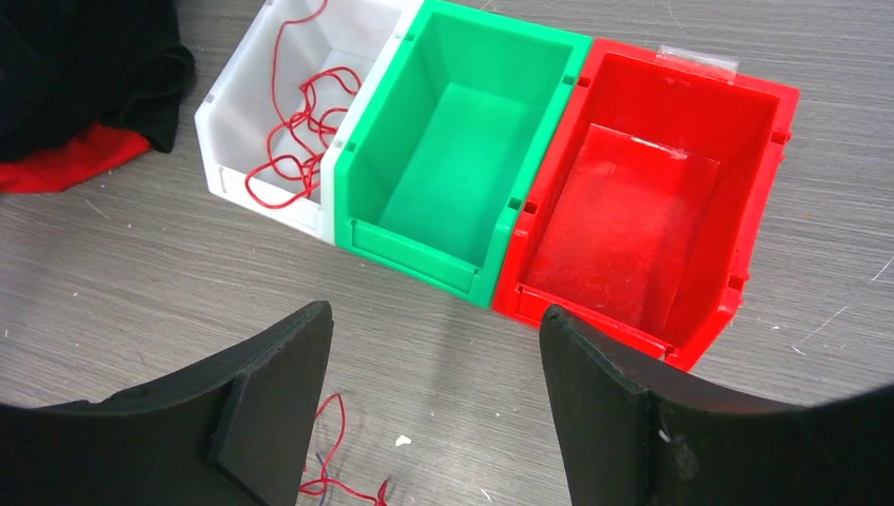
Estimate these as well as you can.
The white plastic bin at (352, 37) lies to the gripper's left.
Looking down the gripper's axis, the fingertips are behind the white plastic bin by twelve inches.
